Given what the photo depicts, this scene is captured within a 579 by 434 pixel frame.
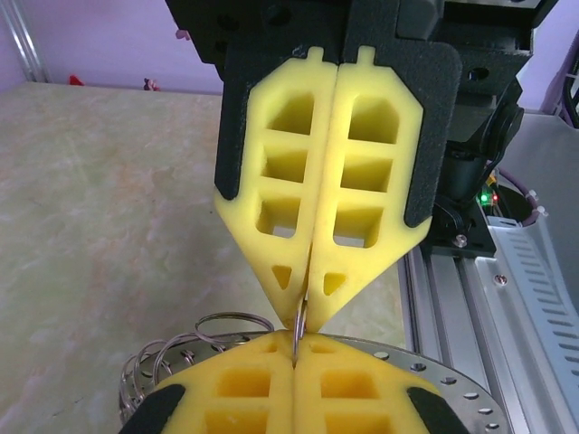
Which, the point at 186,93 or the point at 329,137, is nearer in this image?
the point at 329,137

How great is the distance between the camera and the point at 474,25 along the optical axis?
10.2 centimetres

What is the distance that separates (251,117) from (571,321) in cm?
33.2

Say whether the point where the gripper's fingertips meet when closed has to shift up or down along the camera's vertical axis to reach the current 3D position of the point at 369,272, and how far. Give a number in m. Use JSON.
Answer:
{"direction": "up", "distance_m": 0.017}

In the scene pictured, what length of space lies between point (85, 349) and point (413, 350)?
9.69 inches

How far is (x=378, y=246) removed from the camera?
8.2 cm

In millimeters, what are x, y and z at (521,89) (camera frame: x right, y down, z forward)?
(208, -114, 315)

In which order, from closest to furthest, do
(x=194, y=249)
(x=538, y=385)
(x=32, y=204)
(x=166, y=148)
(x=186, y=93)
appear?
(x=538, y=385) < (x=194, y=249) < (x=32, y=204) < (x=166, y=148) < (x=186, y=93)

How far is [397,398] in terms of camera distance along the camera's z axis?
0.199 feet

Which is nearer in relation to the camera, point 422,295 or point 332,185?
point 332,185

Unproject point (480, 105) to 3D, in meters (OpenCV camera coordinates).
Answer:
(0.063, -0.037, 0.116)

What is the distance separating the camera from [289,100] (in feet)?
0.279

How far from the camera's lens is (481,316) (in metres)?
0.289

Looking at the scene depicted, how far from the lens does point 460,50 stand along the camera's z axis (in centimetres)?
10.1

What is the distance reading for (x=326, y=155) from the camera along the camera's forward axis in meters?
0.081

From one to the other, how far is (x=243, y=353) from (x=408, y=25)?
7.9cm

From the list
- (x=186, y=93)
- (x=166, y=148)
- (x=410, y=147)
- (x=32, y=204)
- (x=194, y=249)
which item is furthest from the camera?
(x=186, y=93)

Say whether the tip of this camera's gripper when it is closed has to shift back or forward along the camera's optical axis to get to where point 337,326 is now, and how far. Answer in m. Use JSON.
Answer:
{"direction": "forward", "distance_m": 0.184}

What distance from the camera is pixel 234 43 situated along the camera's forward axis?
8.3 cm

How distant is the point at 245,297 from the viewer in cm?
30.2

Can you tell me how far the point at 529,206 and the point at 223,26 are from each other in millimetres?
428

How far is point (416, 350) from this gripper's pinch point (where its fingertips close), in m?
0.210

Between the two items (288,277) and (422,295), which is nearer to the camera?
(288,277)

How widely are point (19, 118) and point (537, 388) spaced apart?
0.746 meters

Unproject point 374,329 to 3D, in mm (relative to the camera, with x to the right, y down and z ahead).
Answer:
(66, 88, 278)

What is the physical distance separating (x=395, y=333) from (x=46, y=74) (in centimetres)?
86.6

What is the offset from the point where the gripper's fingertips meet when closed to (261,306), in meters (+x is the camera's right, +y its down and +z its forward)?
(-0.024, 0.044, 0.199)
